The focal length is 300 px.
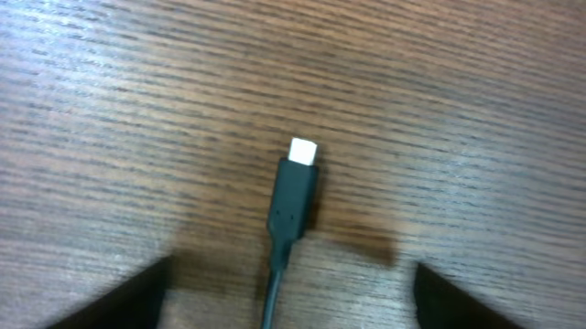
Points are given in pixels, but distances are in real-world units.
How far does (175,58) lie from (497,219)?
4.56 inches

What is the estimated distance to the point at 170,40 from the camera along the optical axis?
8.2 cm

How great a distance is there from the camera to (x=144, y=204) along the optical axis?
0.092 metres

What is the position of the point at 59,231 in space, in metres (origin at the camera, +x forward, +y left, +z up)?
(0.092, 0.072, -0.021)

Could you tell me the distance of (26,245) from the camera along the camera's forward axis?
9.2 centimetres

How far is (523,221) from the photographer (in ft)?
0.333

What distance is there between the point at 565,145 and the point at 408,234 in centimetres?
5.9

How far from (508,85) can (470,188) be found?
3.4 centimetres

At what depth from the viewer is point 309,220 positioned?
9.6 centimetres

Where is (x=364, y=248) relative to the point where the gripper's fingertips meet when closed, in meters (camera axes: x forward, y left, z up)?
(0.005, -0.025, 0.006)

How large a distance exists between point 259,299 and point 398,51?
0.299 ft

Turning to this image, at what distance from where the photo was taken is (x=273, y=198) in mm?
89

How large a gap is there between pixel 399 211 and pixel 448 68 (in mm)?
47

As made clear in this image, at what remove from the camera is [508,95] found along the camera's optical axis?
0.092 metres

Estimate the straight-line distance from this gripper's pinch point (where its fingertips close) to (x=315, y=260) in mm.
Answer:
10

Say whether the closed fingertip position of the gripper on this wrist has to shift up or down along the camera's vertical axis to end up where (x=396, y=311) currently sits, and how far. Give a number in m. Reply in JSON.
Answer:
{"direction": "down", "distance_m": 0.018}

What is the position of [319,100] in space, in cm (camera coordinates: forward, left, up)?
(8.9, -0.9, 1.9)

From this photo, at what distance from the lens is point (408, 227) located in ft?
0.325

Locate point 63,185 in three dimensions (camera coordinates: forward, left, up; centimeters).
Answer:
(8.9, 6.8, -0.6)

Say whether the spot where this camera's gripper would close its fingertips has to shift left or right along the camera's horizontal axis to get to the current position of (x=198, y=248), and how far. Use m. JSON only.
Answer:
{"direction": "left", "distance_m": 0.030}

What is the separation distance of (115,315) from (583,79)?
0.145 metres

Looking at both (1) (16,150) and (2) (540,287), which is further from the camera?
(2) (540,287)

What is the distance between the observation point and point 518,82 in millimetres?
91

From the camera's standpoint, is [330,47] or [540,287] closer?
[330,47]
